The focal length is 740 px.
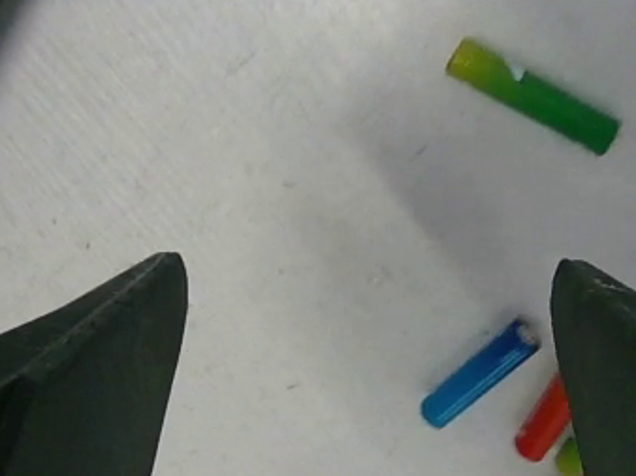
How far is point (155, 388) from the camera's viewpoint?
0.136 m

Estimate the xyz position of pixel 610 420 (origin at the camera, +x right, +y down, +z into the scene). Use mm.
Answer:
(45, 28, 112)

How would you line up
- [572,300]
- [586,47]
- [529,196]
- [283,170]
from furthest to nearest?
[283,170] → [529,196] → [586,47] → [572,300]

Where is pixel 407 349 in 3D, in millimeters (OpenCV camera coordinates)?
(27, 33, 225)

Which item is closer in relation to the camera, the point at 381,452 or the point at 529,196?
the point at 529,196

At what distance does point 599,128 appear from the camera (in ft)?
0.565

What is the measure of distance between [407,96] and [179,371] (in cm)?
12.8

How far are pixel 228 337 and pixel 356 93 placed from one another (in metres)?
0.096

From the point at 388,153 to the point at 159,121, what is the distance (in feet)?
0.222

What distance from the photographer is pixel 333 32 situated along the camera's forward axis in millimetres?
186

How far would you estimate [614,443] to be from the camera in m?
0.111

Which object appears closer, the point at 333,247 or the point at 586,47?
the point at 586,47

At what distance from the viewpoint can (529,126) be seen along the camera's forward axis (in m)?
0.181

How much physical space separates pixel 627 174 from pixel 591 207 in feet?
0.042

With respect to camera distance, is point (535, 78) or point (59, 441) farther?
point (535, 78)

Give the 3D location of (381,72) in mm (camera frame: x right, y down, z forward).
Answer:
(16, -42, 187)

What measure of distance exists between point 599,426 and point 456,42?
99 mm

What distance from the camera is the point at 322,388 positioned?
0.795 ft

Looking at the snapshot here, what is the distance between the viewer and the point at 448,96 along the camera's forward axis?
18.4 cm

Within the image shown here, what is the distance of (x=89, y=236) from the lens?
0.800 ft

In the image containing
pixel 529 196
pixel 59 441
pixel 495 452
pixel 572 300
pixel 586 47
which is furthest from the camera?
pixel 495 452

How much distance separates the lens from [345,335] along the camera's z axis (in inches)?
9.04

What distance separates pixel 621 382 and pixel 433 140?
9.7 centimetres
